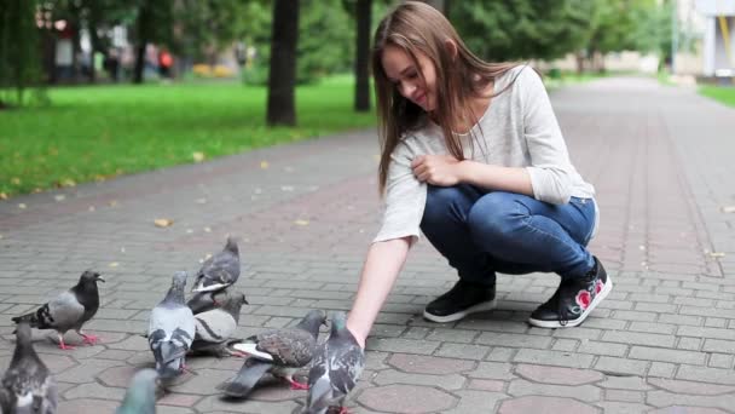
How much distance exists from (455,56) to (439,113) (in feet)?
0.88

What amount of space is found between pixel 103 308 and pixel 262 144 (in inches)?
415

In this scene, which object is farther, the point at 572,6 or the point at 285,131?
the point at 572,6

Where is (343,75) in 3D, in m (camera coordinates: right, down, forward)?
(-1.73, -9.63, 75.44)

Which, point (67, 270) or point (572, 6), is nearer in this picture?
point (67, 270)

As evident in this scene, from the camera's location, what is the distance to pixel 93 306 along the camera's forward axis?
14.9 feet

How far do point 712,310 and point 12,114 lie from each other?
19306 millimetres

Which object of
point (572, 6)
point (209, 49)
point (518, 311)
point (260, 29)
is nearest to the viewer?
point (518, 311)

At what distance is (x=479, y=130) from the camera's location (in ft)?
15.2

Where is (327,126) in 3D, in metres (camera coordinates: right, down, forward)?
(-0.80, -1.60, 20.41)

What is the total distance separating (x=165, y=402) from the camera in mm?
3799

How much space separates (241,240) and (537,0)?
108ft

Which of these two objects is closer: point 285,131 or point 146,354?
point 146,354

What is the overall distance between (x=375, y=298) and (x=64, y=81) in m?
45.4

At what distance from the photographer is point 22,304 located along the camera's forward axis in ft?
17.8

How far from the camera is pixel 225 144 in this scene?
51.1ft

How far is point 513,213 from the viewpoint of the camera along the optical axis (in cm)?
444

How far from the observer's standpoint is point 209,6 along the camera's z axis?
1976 inches

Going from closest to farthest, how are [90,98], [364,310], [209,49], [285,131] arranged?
[364,310] → [285,131] → [90,98] → [209,49]

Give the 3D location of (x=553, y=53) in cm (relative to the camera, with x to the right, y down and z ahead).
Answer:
(762, -628, 4216)

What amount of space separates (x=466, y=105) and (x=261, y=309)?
159 centimetres

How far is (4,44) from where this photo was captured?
21422 mm

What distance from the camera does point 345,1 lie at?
95.6 feet
